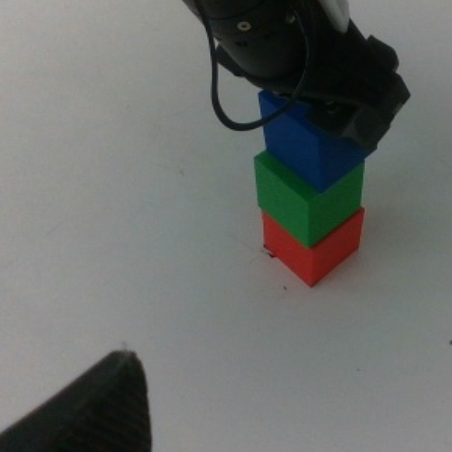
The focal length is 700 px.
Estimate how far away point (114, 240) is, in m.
0.511
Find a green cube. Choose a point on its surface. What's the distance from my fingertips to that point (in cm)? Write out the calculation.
Where the fingertips would meet: pixel (363, 406), depth: about 11.9 cm
Green cube: pixel (309, 211), depth: about 42.7 cm
Ahead = object depth - fingertip depth = 42.7 - 11.9 = 30.8 cm
Right of the fingertips: about -1.6 cm
Down from the fingertips: about -3.6 cm
Straight-line distance = sqrt(ahead^2 + right^2 + down^2) = sqrt(30.8^2 + (-1.6)^2 + (-3.6)^2) = 31.1 cm
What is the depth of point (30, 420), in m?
0.090
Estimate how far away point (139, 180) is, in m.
0.542
